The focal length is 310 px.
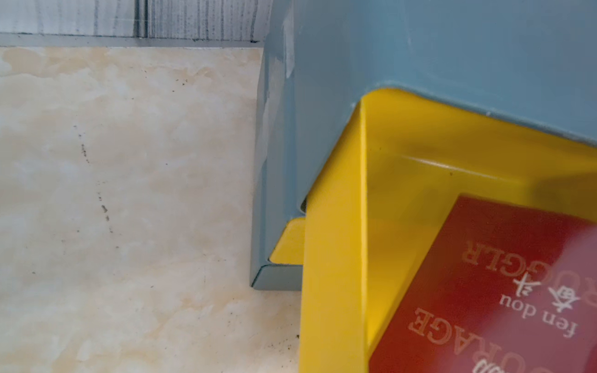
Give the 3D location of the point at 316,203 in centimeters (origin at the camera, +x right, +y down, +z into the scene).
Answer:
(0.7, 0.7, 10.9)

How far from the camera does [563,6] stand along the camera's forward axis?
5.73 inches

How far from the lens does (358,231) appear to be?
7.6 centimetres

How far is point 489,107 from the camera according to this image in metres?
0.092

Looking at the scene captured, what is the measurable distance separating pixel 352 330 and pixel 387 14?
0.281ft

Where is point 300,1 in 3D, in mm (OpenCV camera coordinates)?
(2, -85, 168)

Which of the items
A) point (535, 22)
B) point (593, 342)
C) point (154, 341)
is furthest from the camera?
point (154, 341)

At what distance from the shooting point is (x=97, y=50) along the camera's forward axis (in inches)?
13.13

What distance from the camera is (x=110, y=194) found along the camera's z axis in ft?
0.896

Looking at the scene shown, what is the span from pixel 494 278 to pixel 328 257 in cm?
9.2

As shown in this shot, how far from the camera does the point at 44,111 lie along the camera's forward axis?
0.959 ft

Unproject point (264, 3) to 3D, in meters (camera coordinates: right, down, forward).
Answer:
(-0.033, -0.184, 0.374)

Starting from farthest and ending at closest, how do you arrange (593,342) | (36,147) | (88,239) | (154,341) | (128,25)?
(128,25), (36,147), (88,239), (154,341), (593,342)

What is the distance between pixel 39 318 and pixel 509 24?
0.312m

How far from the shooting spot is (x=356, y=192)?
0.266ft

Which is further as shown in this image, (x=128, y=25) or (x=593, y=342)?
(x=128, y=25)

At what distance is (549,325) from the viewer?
0.108 meters

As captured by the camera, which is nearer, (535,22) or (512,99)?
(512,99)

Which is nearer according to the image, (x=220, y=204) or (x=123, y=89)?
(x=220, y=204)

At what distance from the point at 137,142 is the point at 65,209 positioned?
0.252ft

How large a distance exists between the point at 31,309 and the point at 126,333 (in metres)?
0.061

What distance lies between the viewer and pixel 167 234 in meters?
0.269

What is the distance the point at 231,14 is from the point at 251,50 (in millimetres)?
38
